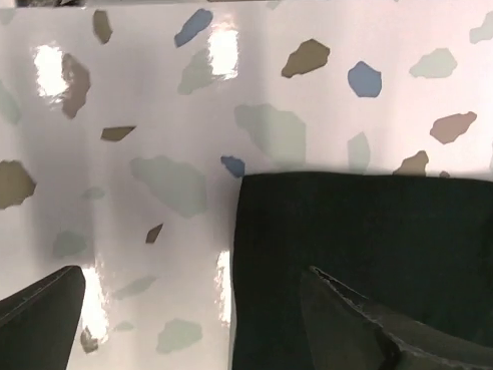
Q: How far is the black cloth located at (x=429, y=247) in front of your fingers, counting only the direction they point?
A: ~2.6 cm
Q: Does the black cloth lie left or right of the jaws?
A: Right
